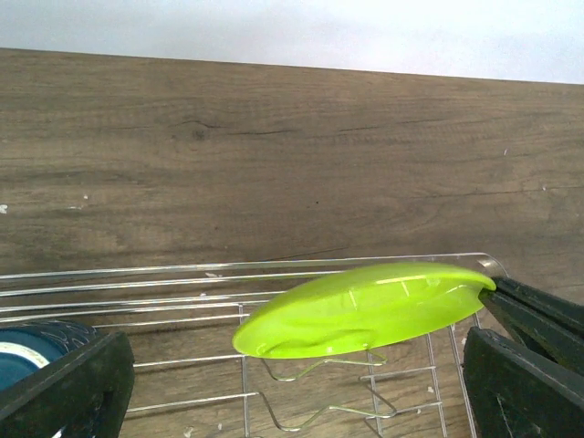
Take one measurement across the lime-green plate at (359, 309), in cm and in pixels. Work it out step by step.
True size ~ 13.4 cm
Opposite edges: (234, 334), (493, 282)
Size in the image = sqrt((493 - 234)**2 + (334 - 282)**2) = 264 px
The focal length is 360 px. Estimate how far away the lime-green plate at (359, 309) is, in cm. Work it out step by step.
Distance from the camera = focal length * true size / size in the image = 360 * 13.4 / 264 = 18.3 cm
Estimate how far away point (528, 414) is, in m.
0.070
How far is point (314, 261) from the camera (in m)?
0.349
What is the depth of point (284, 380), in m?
0.309
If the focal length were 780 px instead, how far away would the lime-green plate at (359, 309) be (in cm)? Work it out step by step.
Distance from the camera = focal length * true size / size in the image = 780 * 13.4 / 264 = 39.6 cm
